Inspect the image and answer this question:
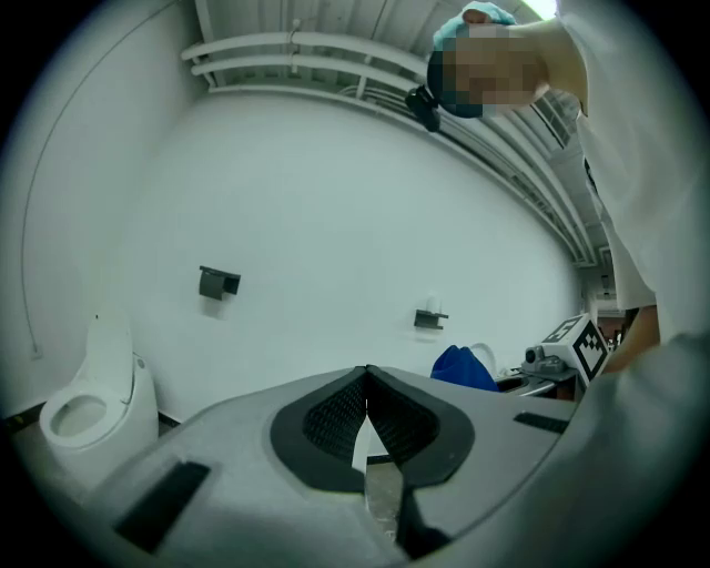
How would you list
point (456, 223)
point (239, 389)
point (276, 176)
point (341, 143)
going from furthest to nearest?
point (456, 223)
point (341, 143)
point (276, 176)
point (239, 389)

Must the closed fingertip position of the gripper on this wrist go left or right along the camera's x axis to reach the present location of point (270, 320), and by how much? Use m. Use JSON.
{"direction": "left", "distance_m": 0.444}

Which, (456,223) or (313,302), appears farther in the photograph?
(456,223)

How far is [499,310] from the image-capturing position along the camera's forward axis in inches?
45.05

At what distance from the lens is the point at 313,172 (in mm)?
856

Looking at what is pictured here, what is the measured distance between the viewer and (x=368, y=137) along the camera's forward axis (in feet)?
3.12

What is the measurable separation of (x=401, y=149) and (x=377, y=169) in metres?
0.31

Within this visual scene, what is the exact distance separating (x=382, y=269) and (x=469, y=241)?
29.65 inches

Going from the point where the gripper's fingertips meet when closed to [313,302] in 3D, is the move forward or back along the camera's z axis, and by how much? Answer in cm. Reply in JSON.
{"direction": "forward", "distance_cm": 70.4}

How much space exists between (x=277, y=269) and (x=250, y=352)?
44.2cm

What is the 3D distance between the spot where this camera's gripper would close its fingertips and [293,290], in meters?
0.76

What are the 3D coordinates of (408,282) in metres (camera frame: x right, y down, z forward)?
(0.285, -0.013, 0.947)

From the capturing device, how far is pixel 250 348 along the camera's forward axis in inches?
28.27

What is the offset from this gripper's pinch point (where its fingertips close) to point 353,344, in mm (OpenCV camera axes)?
(-39, 259, 734)

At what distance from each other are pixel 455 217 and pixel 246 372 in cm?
161.0

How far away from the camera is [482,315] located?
3.557 feet

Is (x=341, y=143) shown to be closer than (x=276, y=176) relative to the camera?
No

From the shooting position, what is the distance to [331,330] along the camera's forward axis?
2.701 feet

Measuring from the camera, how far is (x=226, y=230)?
2.393 ft

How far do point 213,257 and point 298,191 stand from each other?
1.906 ft

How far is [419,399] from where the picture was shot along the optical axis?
6.0 centimetres

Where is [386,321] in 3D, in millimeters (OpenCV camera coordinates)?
(148, 200, 897)

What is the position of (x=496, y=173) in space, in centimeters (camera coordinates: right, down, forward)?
(131.3, -106.6, 116.5)

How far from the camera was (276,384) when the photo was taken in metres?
0.73

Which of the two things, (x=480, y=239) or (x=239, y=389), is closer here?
(x=239, y=389)

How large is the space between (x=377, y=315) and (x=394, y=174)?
0.90 metres

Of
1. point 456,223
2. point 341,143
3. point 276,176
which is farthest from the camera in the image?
point 456,223
